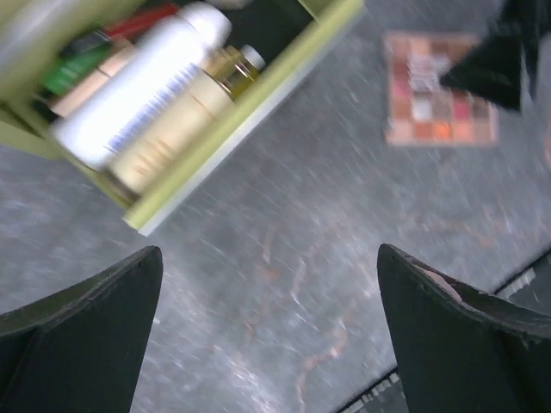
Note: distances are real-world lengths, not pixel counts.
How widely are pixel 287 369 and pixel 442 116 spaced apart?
273mm

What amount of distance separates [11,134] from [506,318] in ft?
0.967

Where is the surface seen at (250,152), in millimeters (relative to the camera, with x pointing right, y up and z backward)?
(-23, 48, -335)

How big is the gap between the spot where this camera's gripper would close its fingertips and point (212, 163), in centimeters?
14.0

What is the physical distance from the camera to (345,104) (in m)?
0.345

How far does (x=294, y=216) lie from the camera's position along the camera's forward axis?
337mm

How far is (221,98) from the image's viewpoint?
0.927 feet

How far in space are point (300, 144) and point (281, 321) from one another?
16.1 centimetres

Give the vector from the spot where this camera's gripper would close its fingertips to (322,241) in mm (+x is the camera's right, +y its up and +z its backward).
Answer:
(46, -13, -190)

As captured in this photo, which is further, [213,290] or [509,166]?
[509,166]

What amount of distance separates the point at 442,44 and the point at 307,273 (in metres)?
0.252

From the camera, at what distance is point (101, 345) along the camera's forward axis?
0.095 m

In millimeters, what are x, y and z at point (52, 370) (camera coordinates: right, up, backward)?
(-45, -33, -75)

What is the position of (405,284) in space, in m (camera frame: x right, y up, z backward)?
(0.041, -0.024, -0.116)

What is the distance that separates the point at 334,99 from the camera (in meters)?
0.344

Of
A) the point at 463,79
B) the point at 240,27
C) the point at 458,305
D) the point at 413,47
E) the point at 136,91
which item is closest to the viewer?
the point at 458,305

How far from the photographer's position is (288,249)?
1.101 ft

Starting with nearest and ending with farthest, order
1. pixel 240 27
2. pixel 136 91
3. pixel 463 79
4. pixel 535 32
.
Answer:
pixel 535 32
pixel 136 91
pixel 463 79
pixel 240 27

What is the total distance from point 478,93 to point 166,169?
251 millimetres

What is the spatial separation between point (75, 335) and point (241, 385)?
10.93 inches

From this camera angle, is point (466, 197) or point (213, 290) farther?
point (466, 197)

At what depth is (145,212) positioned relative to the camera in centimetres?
25.9

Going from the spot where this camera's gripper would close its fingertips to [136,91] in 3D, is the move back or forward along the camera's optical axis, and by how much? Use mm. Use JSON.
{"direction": "forward", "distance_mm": 122}

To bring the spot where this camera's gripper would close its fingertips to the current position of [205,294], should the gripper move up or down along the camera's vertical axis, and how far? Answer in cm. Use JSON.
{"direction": "down", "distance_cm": 5.9}

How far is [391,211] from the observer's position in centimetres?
34.6

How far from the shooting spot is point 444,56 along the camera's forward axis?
351 mm

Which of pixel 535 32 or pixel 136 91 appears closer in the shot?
pixel 535 32
